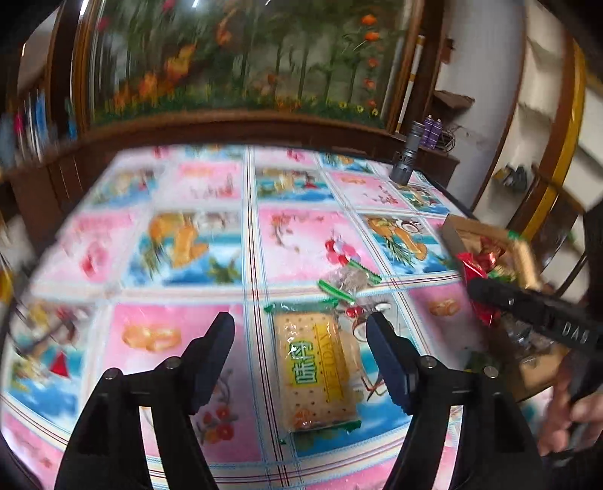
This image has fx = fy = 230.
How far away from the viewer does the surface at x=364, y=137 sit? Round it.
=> 122 centimetres
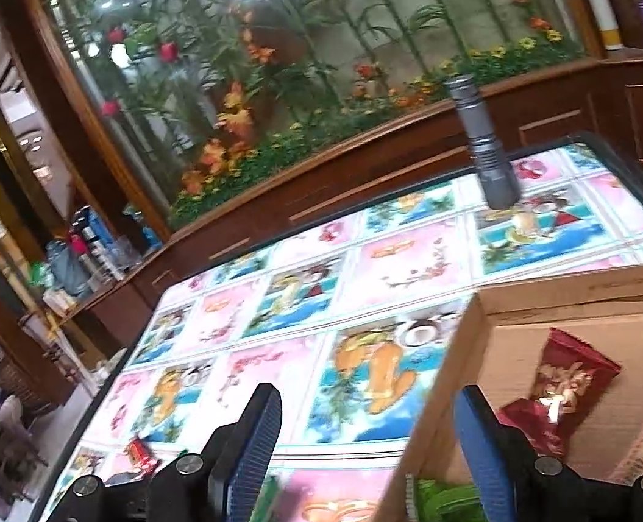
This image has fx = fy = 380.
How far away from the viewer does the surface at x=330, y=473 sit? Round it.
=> 23 centimetres
